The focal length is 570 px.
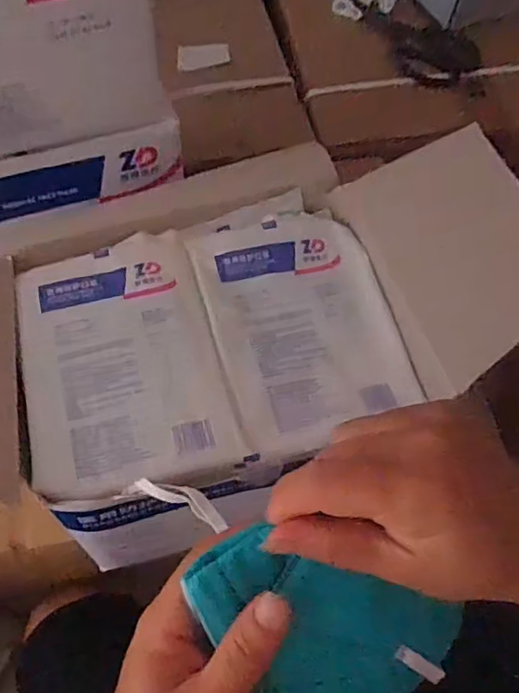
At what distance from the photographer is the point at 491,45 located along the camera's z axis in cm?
84.5

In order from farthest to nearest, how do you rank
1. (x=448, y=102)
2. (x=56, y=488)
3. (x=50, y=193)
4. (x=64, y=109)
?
(x=448, y=102), (x=50, y=193), (x=64, y=109), (x=56, y=488)

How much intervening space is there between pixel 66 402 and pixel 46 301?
0.079m

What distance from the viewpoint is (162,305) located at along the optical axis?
1.266 ft

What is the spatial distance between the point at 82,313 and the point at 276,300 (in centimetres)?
13.7

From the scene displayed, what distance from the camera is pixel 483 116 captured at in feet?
2.644

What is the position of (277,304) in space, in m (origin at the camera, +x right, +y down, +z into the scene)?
(0.011, -0.028, 0.416)

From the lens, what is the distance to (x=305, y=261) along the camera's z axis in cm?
43.8

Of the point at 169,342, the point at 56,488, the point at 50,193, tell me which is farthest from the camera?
the point at 50,193

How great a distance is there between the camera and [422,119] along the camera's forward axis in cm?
83.8

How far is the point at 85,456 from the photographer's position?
0.333 meters

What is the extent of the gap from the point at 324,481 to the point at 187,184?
1.291 ft

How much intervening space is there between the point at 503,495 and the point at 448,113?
2.378 feet

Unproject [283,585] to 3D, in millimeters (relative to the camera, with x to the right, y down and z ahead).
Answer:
(10, 102, 233)

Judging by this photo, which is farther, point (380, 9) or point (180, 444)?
point (380, 9)

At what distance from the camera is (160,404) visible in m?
0.355

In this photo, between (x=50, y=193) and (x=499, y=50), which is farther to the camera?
(x=499, y=50)

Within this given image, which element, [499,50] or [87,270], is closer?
[87,270]

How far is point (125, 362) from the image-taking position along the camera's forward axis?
0.368 metres

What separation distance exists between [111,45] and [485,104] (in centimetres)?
56.6

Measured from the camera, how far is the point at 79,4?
1.235ft

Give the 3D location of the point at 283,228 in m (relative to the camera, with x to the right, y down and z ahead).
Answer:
(0.017, -0.087, 0.449)

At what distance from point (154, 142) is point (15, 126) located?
0.358 ft
